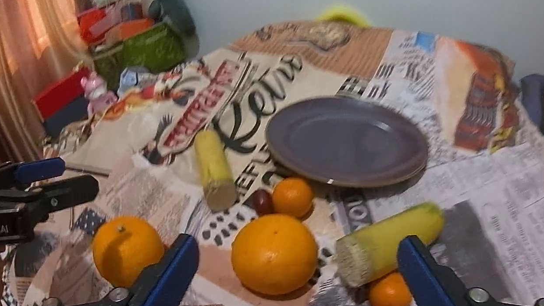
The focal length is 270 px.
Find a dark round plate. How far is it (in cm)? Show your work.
Location: (339, 141)
Opposite edges: (267, 126), (427, 158)
Span in pixels = √((427 − 267)² + (158 − 126)²) = 163 px
True span ≈ 19.3 cm
Distance = focal length × true span ÷ span in pixels = 270 × 19.3 ÷ 163 = 32.0 cm
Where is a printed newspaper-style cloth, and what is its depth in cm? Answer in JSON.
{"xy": [517, 226], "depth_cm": 20.7}
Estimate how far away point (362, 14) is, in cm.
117.1
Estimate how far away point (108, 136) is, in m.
0.36
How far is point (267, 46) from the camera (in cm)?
54.6
